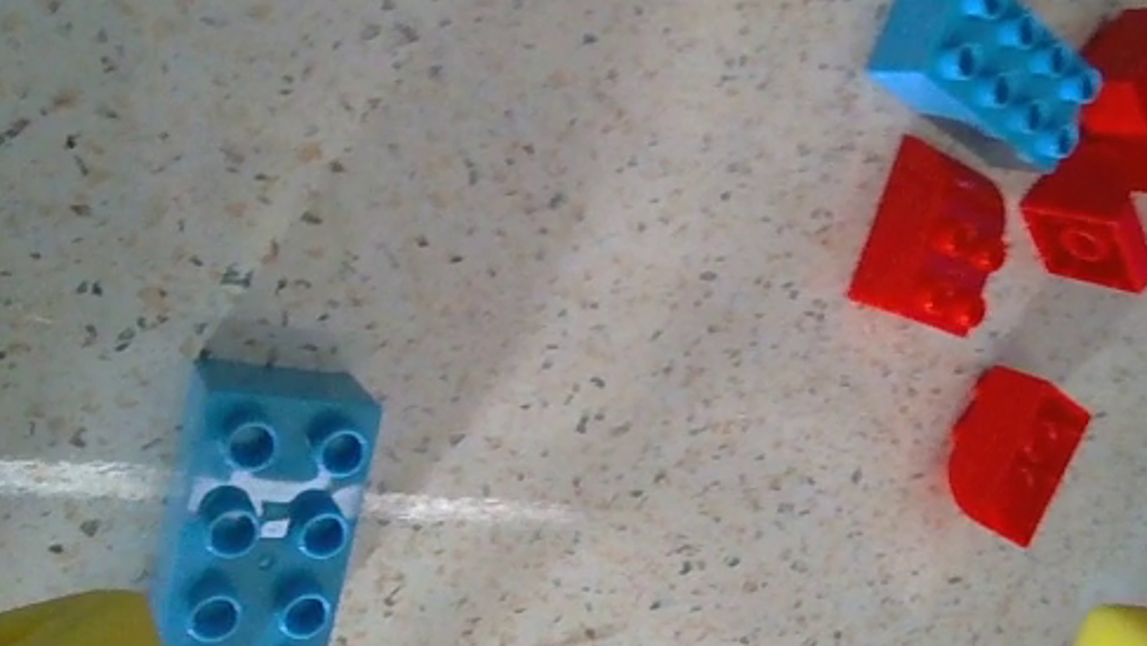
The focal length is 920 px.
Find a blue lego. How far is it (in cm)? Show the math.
Location: (276, 442)
Endpoints: (165, 529), (347, 565)
Size in pixels = √((347 - 165)² + (565 - 529)²) = 186 px
Real size ≈ 3.3 cm
Distance from the camera = focal length × real size / size in pixels = 920 × 3.3 / 186 = 16.3 cm
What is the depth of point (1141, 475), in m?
0.361
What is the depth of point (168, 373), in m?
0.169
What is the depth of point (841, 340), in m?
0.256
